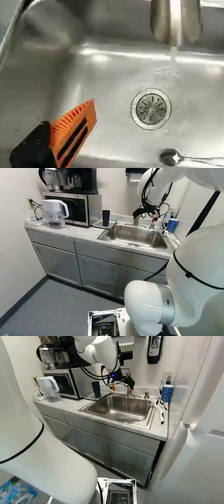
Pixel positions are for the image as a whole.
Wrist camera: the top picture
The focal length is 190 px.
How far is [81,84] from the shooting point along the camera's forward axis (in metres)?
0.586

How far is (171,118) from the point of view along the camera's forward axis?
512mm

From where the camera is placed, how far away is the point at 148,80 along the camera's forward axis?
544mm

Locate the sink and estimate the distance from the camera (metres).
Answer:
[97,139], 0.549 metres

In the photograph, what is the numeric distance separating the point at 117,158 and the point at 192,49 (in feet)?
1.141

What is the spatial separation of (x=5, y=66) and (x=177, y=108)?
1.295 ft

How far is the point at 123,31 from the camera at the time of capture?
0.507m

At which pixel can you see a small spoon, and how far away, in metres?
(192,159), 0.469 metres

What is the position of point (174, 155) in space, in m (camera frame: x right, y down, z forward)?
(0.158, 0.184, 0.487)

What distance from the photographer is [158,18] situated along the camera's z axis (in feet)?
0.540

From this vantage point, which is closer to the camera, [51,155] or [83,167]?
[51,155]

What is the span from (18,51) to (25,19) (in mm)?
66

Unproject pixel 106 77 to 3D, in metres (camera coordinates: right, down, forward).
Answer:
(-0.012, -0.019, 0.573)

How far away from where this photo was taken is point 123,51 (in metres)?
0.562

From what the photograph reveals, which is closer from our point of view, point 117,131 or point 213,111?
point 213,111

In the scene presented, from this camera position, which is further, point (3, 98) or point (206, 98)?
point (206, 98)

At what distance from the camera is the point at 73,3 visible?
448 mm

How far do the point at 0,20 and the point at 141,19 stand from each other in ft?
0.931

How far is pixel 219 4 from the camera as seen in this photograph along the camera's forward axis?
1.093 feet
